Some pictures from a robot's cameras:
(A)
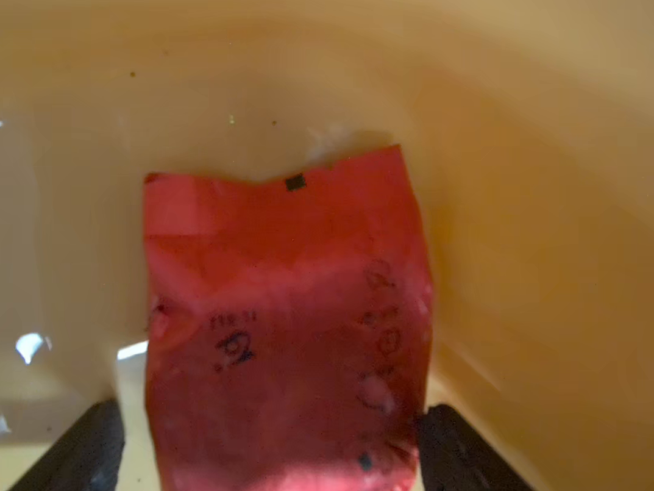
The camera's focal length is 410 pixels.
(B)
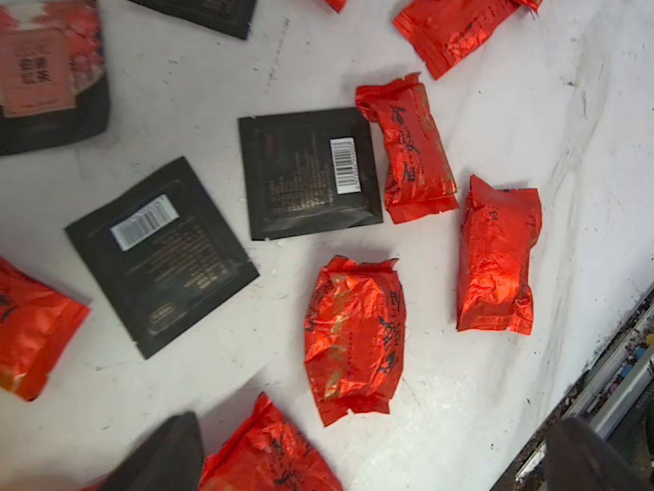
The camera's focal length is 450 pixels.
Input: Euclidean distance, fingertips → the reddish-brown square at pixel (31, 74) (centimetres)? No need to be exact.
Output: Roughly 30 centimetres
